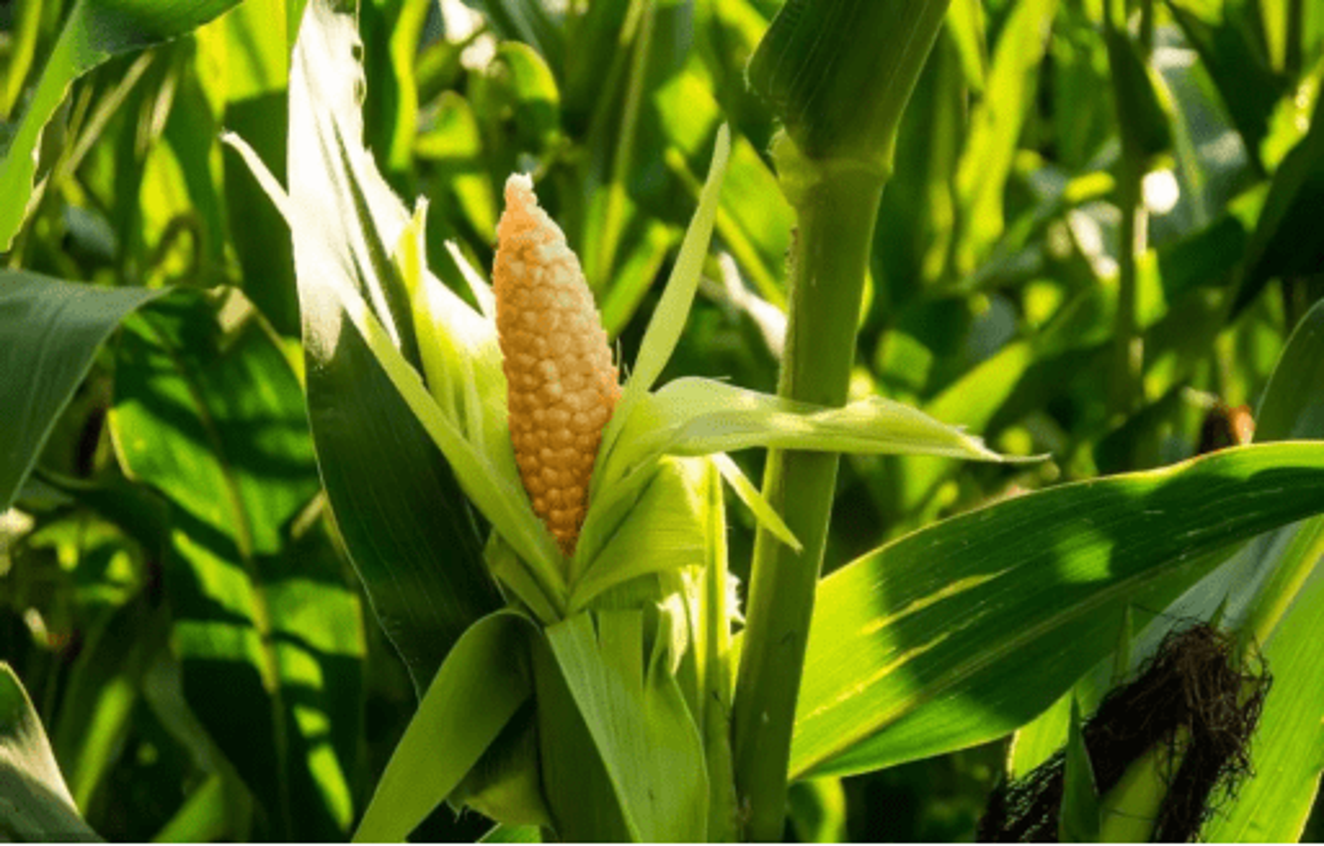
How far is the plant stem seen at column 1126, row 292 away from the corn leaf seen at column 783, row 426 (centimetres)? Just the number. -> 75.0
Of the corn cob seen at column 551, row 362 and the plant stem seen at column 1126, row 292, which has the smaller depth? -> corn cob
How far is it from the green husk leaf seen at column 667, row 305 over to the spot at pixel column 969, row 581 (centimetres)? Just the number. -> 19.9
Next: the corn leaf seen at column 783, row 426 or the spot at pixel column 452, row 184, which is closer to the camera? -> corn leaf seen at column 783, row 426
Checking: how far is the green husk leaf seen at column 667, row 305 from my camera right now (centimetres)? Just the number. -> 96.4
